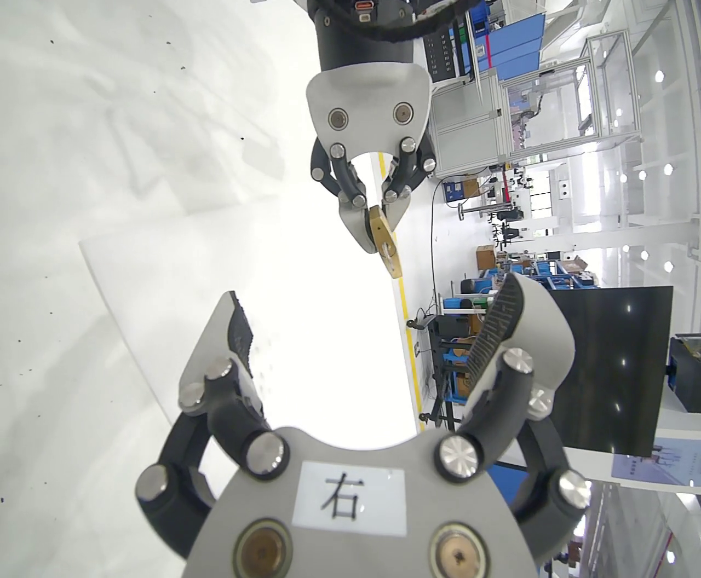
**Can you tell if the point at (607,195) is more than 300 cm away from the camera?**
Yep

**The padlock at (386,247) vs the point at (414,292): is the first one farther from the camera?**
Nope

